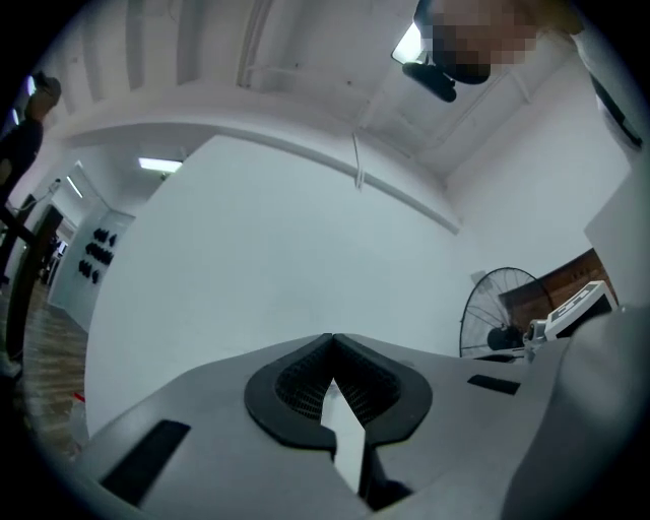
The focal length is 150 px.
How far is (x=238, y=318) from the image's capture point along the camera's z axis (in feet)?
1.410

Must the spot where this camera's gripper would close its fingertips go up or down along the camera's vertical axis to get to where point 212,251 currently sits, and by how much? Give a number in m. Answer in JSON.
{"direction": "up", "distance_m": 0.081}

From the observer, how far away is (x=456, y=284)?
968mm

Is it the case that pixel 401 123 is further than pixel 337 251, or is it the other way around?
pixel 401 123

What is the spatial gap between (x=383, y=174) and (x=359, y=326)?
1.182 m

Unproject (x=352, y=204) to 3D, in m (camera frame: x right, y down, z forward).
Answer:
(0.142, -0.326, 0.887)

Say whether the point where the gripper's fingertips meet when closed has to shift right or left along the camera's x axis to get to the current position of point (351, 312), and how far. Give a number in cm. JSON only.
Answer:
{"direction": "right", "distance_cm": 8.1}

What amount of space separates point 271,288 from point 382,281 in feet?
1.613

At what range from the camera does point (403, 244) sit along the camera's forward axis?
90.1cm

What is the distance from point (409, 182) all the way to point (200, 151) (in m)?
1.703

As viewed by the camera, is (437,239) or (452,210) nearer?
(437,239)

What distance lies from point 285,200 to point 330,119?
4.909 ft

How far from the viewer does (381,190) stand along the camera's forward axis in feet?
3.661

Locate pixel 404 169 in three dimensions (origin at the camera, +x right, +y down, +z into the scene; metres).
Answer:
(0.820, -0.978, 1.438)

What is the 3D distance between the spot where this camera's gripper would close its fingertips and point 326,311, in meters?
0.459

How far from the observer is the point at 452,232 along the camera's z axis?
137.8cm

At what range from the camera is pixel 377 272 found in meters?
0.718

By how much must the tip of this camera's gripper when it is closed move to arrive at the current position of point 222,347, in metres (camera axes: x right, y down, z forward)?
(-0.329, 0.216, 0.263)

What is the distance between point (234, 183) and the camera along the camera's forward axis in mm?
652

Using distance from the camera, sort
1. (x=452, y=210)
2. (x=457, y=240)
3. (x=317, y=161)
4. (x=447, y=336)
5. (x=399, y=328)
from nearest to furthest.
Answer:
(x=399, y=328)
(x=447, y=336)
(x=317, y=161)
(x=457, y=240)
(x=452, y=210)

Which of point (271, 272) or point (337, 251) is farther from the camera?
point (337, 251)

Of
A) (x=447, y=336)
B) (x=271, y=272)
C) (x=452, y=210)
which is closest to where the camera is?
(x=271, y=272)

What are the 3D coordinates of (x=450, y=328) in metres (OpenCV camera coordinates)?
(0.737, 0.424, 0.747)

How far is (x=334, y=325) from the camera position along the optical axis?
0.533 metres

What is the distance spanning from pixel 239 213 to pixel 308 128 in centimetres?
109.4

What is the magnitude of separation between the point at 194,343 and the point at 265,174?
2.737 ft

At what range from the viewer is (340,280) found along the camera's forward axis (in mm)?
626
